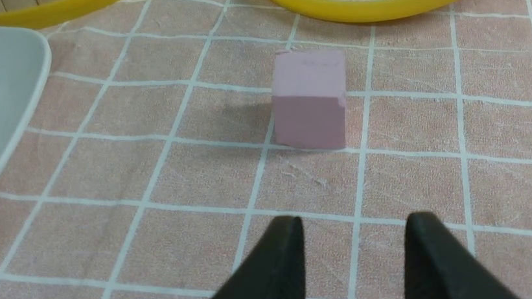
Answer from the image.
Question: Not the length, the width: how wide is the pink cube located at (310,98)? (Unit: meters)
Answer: About 0.03 meters

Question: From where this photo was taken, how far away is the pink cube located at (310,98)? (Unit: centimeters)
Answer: About 26 centimeters

